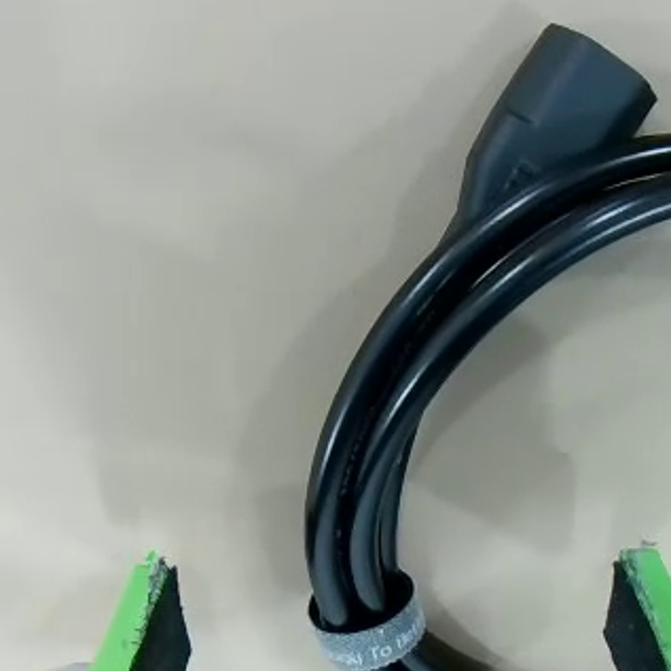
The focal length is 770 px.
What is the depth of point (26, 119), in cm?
12.9
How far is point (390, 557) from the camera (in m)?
0.149
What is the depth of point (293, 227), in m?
0.138
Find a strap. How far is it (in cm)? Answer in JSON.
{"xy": [367, 640], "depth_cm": 14.3}
